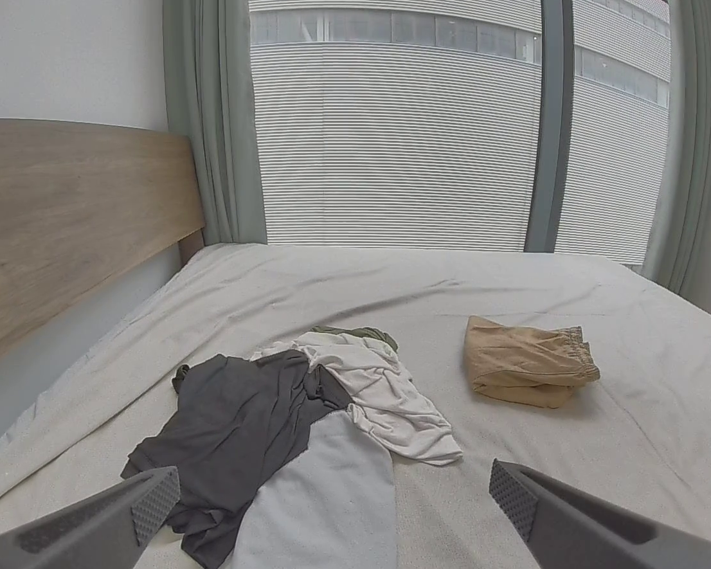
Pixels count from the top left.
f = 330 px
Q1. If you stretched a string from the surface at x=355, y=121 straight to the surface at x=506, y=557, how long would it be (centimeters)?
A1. 147.5cm

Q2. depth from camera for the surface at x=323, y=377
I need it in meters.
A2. 0.499m

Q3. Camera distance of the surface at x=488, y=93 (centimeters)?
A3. 136.3cm

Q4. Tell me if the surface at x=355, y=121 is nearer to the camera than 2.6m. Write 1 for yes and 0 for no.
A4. 1

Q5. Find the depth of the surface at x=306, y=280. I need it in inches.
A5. 38.6in

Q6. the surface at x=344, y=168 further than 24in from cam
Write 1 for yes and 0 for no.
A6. 1

